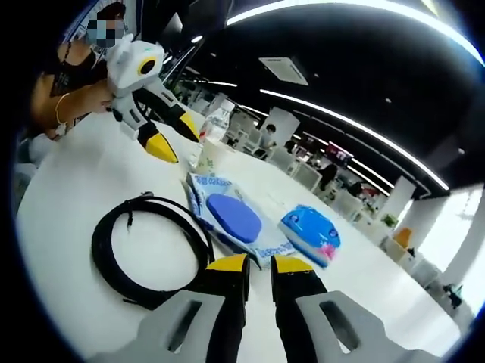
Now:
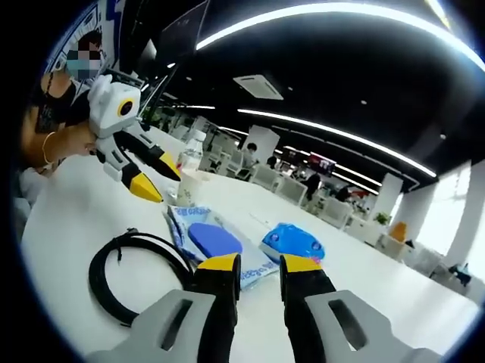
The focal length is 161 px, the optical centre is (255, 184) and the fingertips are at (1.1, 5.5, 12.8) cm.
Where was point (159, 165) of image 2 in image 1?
[179, 125]
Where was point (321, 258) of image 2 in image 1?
[336, 246]
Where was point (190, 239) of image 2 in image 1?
[208, 209]
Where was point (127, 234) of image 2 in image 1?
[141, 197]
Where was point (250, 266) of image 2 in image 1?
[270, 244]
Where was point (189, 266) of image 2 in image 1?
[207, 237]
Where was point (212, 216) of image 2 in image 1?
[232, 189]
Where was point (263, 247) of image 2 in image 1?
[282, 227]
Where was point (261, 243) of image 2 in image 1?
[280, 223]
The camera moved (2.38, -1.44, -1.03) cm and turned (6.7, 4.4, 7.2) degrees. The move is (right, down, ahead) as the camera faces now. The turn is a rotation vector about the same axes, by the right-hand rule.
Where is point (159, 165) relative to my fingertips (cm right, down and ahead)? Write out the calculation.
Match in image 1: (179, 125)
Lens distortion: too large to triangulate
Depth ≈ 21.2 cm
Right of the camera ≈ -14.6 cm
Down from the camera ≈ -2.9 cm
From the fingertips = (right, down, depth) - fingertips = (-14.6, -2.9, 21.2) - (1.1, 5.5, 12.8) = (-15.7, -8.4, 8.4) cm
Between the fingers? no
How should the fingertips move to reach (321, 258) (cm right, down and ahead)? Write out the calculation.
Match in image 1: (336, 246)
Lens distortion: too large to triangulate
Depth ≈ 28.7 cm
Right of the camera ≈ 13.4 cm
Down from the camera ≈ 15.3 cm
From the fingertips = (right, down, depth) - fingertips = (13.4, 15.3, 28.7) - (1.1, 5.5, 12.8) = (12.3, 9.8, 15.9) cm
Between the fingers? no
